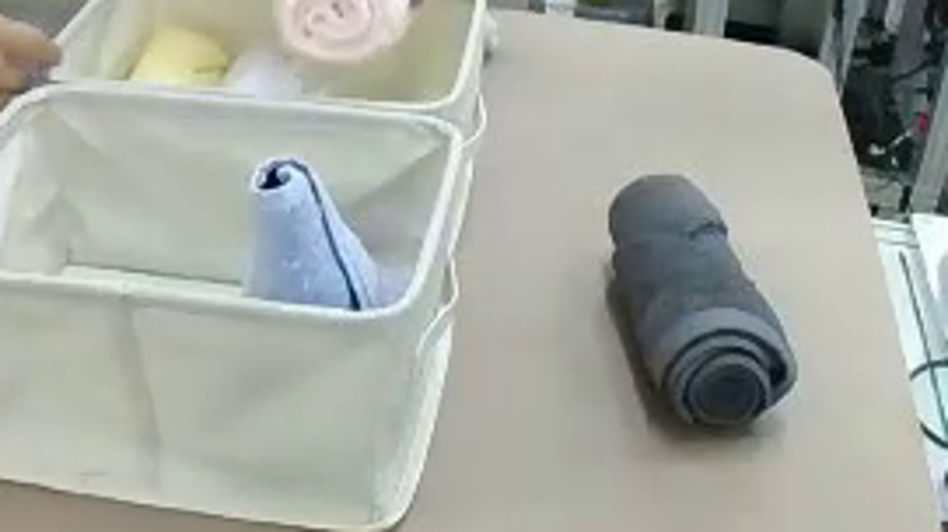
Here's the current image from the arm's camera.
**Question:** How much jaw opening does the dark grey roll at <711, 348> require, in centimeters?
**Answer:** The dark grey roll at <711, 348>: about 8 centimeters.

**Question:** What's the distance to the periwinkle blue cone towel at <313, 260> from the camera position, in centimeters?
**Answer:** 59 centimeters.

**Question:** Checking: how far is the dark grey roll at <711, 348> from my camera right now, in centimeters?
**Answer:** Looks like 70 centimeters.

